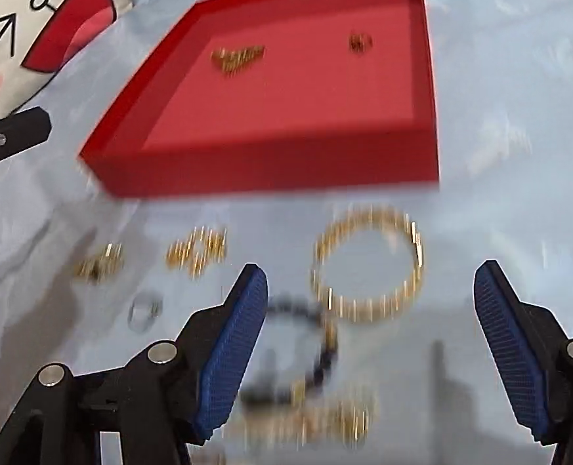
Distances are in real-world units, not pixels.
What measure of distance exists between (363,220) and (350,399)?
97mm

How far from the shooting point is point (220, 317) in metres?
0.10

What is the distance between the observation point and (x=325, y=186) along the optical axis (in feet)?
0.77

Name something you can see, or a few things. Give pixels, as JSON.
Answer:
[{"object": "dark bead string", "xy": [322, 363]}, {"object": "gold bangle", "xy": [369, 265]}]

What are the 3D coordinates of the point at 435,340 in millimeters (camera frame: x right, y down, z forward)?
(64, 50, 170)

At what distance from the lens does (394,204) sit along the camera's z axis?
0.718 ft

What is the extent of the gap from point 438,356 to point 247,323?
0.10 metres

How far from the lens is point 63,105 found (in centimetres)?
46.5

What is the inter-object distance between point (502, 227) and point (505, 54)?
164mm

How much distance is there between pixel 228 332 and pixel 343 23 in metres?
0.35

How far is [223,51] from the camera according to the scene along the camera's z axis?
357 mm

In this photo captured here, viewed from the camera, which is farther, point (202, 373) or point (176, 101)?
point (176, 101)

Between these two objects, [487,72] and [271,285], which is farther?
[487,72]

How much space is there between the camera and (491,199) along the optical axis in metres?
0.20

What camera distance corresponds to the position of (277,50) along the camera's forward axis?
0.36 metres

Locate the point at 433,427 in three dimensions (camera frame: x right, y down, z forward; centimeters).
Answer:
(5.6, 8.4, 14.9)

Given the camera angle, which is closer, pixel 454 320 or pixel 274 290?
pixel 454 320

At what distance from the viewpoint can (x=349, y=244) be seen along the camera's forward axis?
0.21 metres
